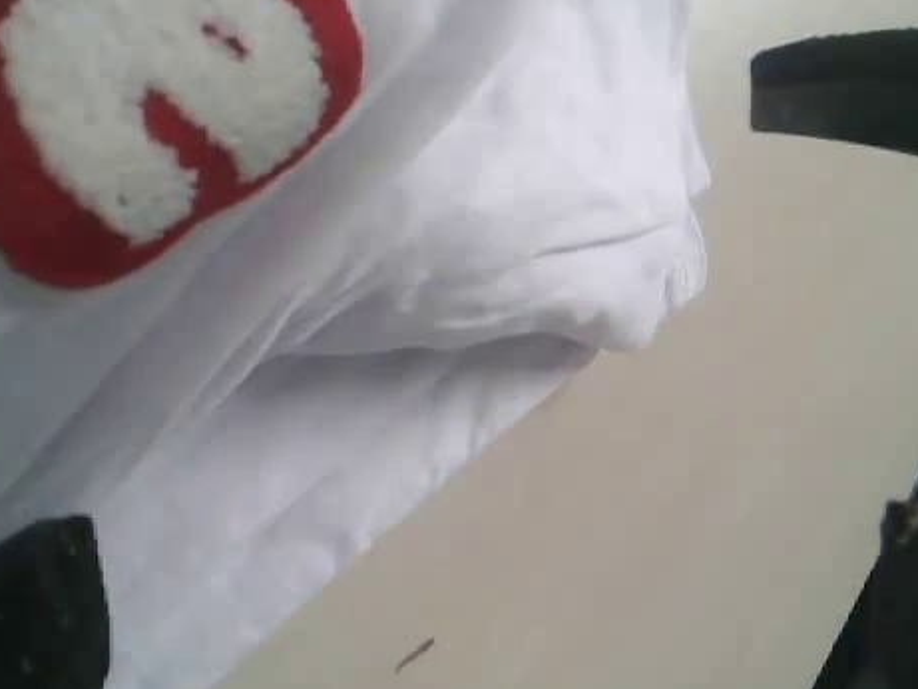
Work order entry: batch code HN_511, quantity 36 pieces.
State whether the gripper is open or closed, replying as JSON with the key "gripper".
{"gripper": "open"}
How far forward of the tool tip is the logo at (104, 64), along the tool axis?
0.036 m
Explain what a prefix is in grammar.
A prefix is a group of letters added to the start of a word to change its meaning.
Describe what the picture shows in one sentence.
A wrinkled white cloth item with a fuzzy red and white design lies on a plain beige surface, with black gripper parts at the edges of the view.
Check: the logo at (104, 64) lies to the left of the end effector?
yep
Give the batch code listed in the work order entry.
HN_511
